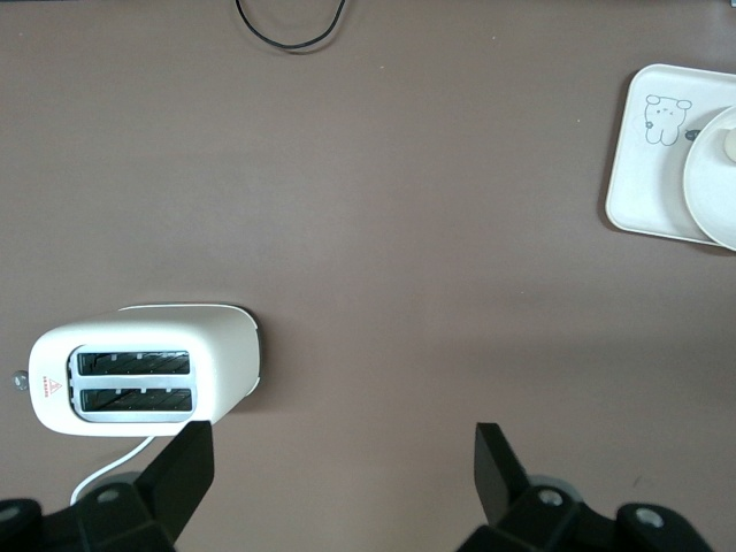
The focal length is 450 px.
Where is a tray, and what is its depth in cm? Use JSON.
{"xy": [673, 100], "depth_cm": 59.1}
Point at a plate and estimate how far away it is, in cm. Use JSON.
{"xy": [708, 178], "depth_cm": 59.2}
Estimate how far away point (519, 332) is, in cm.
61.7
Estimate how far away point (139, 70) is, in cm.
62.0
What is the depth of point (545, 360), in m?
0.617
